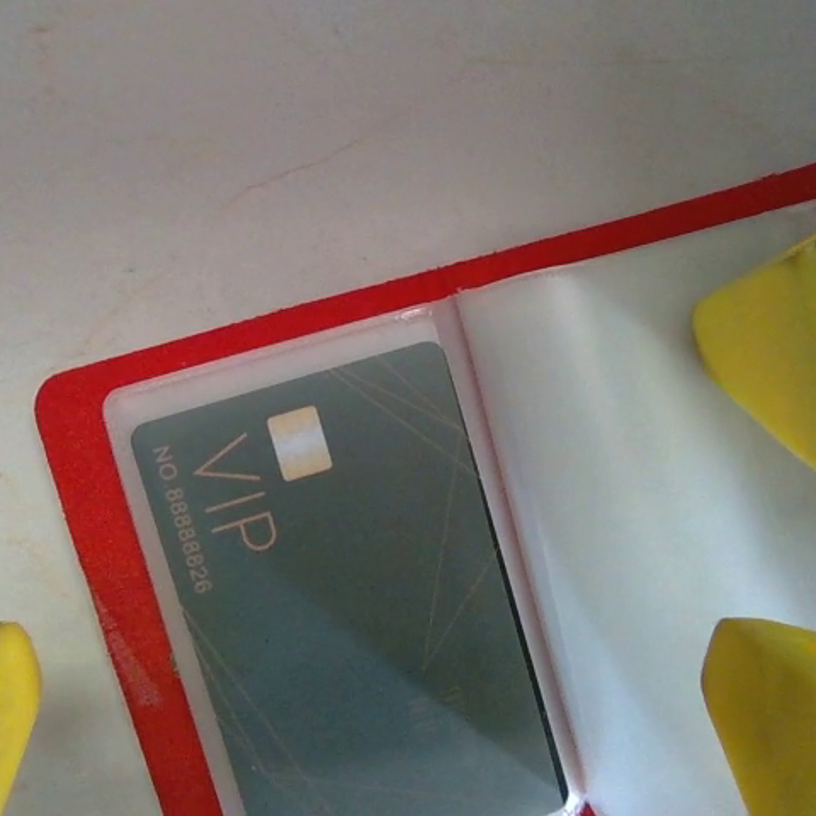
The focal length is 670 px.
what sideways move puts the gripper in line with the card holder at 84,510? A rough figure will do. Left: 5 centimetres
With 1 centimetre more along my pointing direction, would I still be short of the card holder at 84,510? Yes
